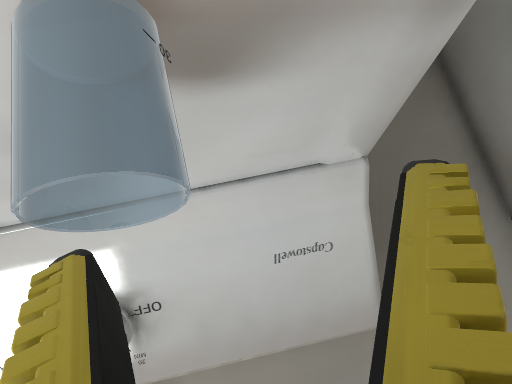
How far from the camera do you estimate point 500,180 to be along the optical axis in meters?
0.600

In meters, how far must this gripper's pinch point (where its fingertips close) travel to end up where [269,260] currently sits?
0.265

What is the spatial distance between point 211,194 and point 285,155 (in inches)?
3.12

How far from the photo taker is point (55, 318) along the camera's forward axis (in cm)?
10.1

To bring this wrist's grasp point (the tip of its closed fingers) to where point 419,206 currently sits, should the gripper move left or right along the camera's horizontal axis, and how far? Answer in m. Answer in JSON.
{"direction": "right", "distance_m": 0.044}

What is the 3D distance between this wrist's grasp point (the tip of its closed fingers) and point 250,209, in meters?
0.239

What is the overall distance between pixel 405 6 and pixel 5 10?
170 millimetres

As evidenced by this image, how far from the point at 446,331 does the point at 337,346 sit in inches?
20.00

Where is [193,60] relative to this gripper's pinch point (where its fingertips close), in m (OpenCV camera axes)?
(-0.029, -0.082, 0.055)

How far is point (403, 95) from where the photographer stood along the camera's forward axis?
0.904ft

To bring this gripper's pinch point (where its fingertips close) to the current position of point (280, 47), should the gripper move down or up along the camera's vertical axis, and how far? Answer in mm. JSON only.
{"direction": "up", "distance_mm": 91}

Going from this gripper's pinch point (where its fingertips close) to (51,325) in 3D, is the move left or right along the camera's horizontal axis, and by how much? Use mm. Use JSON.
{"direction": "left", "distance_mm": 49}

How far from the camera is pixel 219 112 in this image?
0.245m

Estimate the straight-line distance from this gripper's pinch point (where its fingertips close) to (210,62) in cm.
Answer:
10.4

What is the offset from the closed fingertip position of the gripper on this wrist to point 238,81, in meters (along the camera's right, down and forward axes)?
(-0.008, -0.079, 0.079)

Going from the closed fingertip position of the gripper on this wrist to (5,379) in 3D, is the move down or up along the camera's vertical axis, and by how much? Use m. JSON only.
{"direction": "down", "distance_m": 0.023}

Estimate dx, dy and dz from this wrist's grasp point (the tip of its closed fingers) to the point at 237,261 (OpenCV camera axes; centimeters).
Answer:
(-1.7, 5.2, 25.5)

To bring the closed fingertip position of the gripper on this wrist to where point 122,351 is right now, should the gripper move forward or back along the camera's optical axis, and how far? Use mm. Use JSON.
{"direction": "back", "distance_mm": 26}

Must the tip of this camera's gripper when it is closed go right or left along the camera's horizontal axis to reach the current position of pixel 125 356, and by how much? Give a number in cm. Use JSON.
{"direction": "left", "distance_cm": 3.6}

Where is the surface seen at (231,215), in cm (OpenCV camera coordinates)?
(-2.4, 2.3, 37.8)
